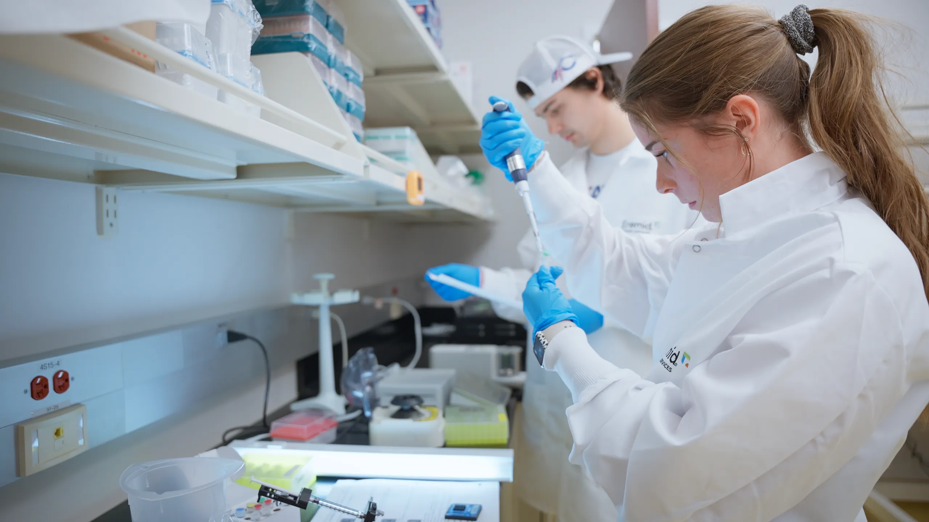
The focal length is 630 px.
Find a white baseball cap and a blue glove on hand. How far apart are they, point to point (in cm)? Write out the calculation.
White baseball cap: at (559, 66), depth: about 143.7 cm
Blue glove on hand: at (508, 137), depth: about 105.4 cm
Difference across the image: about 27.7 cm
Depth difference = 143.7 - 105.4 = 38.3 cm
Straight-line distance = sqrt(difference across the image^2 + depth difference^2) = sqrt(27.7^2 + 38.3^2) = 47.3 cm
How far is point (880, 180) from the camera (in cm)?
72.3
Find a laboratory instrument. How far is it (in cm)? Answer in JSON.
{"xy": [521, 181], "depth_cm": 103.6}
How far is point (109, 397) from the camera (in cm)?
85.4
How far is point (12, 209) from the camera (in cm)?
77.8
